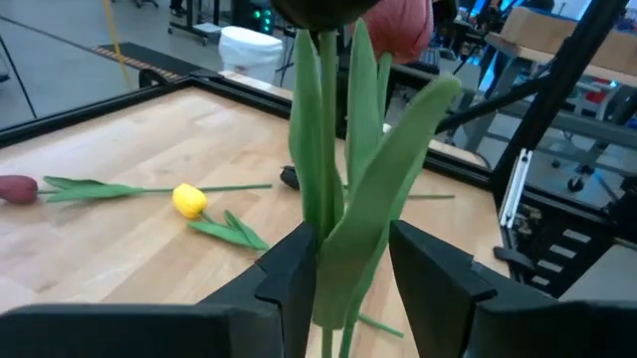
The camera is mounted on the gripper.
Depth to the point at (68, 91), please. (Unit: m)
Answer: From where the picture was taken, the point at (68, 91) is about 2.48m away.
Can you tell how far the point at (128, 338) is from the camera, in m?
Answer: Relative to the camera, the point at (128, 338) sits at a depth of 0.04m.
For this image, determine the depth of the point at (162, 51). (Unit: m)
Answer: The estimated depth of the point at (162, 51) from the camera is 3.75m.
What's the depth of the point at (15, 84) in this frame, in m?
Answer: Looking through the camera, the point at (15, 84) is about 2.41m away.
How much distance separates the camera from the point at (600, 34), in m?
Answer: Judging by eye, the point at (600, 34) is 0.49m from the camera.
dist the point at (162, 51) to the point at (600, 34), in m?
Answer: A string stretched from the point at (162, 51) to the point at (600, 34) would measure 4.19m.
